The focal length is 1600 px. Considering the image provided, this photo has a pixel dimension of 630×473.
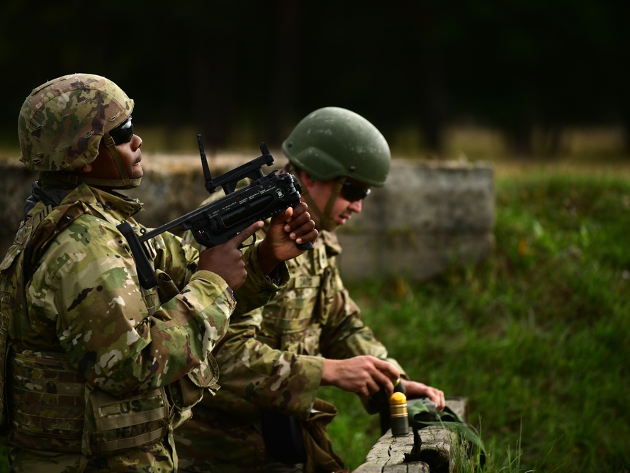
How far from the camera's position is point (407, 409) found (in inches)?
291

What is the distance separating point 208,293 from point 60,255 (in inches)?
22.4

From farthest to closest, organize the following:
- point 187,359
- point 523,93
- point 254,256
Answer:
point 523,93
point 254,256
point 187,359

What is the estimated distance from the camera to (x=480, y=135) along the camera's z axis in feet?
201

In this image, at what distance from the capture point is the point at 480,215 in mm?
13656

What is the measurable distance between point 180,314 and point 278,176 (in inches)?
30.8

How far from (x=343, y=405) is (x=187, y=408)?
226 inches

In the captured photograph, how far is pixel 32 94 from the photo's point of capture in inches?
199

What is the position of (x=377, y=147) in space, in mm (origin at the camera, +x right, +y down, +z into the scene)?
(306, -435, 7838)

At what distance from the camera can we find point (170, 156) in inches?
625

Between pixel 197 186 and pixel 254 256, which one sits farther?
pixel 197 186

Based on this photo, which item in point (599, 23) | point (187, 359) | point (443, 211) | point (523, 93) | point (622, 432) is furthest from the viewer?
point (523, 93)

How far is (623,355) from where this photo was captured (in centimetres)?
1202

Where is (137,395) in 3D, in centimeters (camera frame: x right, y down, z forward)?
(-56, 50, 501)

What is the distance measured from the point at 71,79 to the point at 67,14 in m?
35.9

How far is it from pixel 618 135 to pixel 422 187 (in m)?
39.5

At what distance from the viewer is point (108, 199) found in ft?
17.3

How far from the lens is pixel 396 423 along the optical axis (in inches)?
269

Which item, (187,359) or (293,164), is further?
(293,164)

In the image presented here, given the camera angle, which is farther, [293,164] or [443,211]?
[443,211]

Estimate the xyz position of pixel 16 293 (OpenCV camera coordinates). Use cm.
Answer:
(-92, 18, 493)

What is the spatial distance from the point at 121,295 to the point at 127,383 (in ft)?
0.89

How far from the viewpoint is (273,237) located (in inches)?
228
